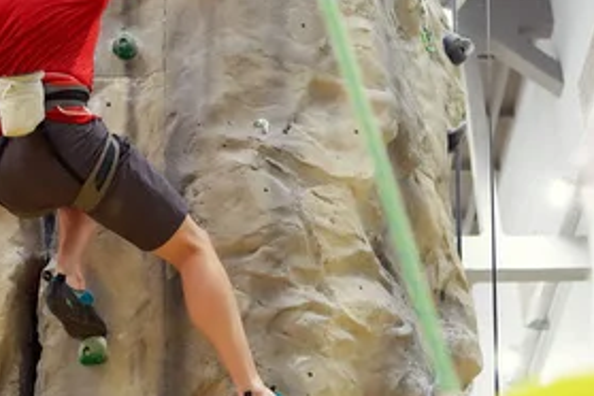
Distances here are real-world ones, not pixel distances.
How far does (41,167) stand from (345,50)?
1029mm

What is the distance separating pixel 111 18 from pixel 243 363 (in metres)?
0.94

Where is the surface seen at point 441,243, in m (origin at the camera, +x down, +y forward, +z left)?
(0.11, 3.31, -0.36)

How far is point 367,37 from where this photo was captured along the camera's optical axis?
123 inches

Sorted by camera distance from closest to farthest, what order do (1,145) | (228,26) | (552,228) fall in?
(1,145) < (228,26) < (552,228)

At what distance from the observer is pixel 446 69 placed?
367 cm

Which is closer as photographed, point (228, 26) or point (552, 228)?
point (228, 26)

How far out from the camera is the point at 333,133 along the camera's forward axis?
3014 mm

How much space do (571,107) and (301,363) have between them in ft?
22.4

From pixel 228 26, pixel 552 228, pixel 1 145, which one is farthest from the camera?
pixel 552 228

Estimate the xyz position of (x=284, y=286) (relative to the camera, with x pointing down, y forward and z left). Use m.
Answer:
(0.19, 2.82, 0.03)

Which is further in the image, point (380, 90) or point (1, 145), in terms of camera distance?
point (380, 90)

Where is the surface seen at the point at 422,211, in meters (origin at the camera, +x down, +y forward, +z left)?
(0.03, 3.21, -0.30)

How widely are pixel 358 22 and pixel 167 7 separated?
45 cm

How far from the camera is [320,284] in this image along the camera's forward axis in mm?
2859

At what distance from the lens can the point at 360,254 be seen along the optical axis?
9.64ft

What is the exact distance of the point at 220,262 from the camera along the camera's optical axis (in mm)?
2734

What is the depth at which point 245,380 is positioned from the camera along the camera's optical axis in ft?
8.55

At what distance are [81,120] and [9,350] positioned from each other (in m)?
0.59

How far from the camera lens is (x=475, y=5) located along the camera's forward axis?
32.3 feet

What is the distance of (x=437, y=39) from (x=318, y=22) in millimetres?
641

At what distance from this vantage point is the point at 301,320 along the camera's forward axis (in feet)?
9.18
